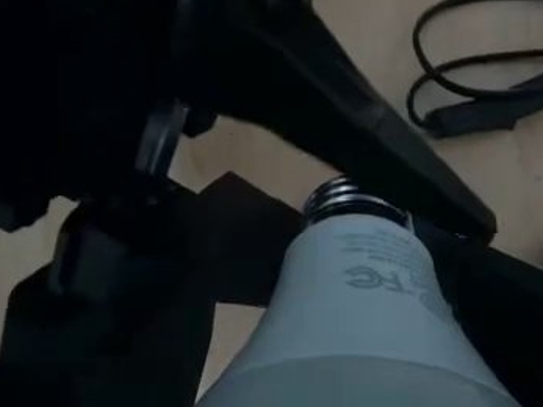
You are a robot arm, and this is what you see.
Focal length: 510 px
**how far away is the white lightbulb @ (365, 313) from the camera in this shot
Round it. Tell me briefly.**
Close to 3 inches.

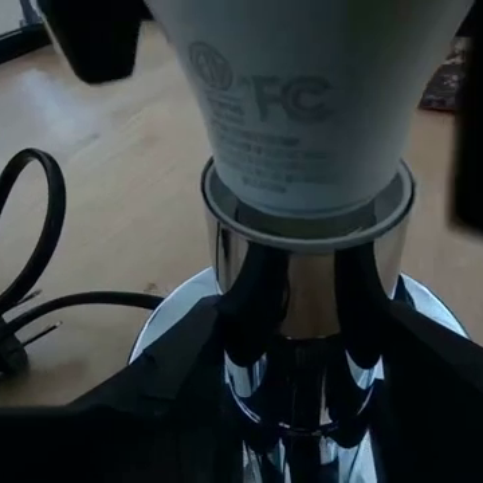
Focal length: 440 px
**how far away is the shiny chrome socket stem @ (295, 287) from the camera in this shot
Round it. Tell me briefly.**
Close to 3 inches.

